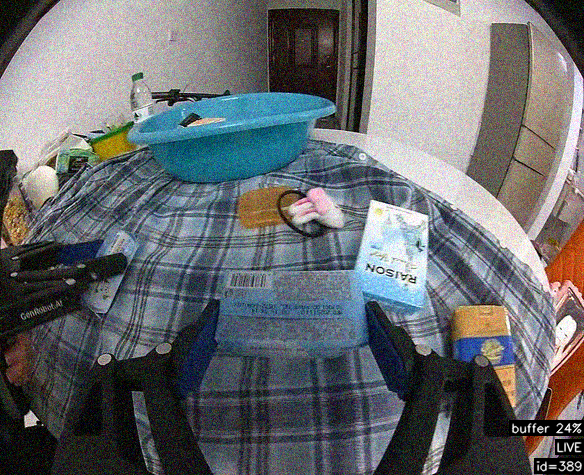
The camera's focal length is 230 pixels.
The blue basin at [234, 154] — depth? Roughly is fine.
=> Roughly 249 mm from the viewpoint.
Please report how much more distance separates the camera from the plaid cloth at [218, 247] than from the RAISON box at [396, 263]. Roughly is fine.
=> Just about 54 mm.
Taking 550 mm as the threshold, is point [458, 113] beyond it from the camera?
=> yes
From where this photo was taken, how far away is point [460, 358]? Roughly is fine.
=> The depth is 103 mm.
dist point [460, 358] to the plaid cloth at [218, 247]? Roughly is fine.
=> Approximately 220 mm.
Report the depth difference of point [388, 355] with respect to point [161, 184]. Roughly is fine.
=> Just about -222 mm.
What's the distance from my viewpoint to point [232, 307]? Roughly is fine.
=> Around 105 mm.
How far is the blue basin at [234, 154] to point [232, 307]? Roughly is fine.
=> Somewhere around 204 mm.
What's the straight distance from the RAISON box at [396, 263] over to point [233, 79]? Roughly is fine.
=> Around 2577 mm, point to point.
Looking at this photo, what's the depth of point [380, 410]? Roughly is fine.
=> 100 mm or so.
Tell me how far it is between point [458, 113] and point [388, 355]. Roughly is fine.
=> approx 1881 mm
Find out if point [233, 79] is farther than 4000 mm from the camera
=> no
